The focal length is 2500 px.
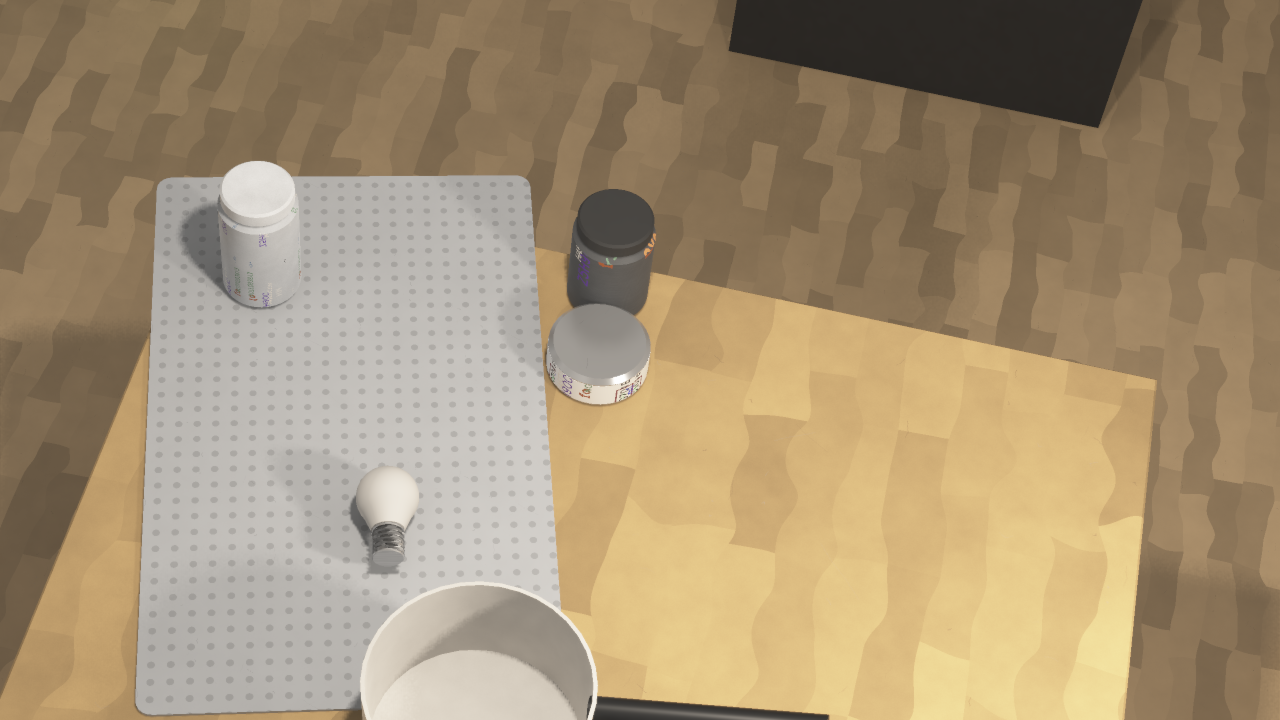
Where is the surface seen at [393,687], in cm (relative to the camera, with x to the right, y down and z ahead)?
(-18.6, 24.7, 188.6)

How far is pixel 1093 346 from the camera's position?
2.96 metres

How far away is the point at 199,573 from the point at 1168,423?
4.469ft

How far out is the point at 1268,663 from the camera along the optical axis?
272.0 centimetres

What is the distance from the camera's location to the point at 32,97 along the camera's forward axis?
305.0 cm

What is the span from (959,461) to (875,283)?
0.94m

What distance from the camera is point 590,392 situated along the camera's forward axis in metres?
2.05

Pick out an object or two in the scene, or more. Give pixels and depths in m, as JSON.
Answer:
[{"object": "bulb", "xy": [387, 511], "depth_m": 1.935}, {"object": "can", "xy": [598, 353], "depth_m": 2.053}]

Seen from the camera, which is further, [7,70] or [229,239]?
[7,70]

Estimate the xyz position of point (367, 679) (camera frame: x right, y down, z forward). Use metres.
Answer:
(-0.197, 0.231, 1.808)

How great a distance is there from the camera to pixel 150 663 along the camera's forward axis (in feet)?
6.18

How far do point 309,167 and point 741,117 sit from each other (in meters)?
0.54

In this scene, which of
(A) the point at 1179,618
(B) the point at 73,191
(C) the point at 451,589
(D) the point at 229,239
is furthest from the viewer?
(B) the point at 73,191

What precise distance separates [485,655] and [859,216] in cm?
126.9

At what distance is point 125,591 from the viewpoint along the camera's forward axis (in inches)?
75.71

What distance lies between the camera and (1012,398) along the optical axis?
210.6 cm

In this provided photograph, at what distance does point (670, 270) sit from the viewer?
9.758ft

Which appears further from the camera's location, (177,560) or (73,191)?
(73,191)
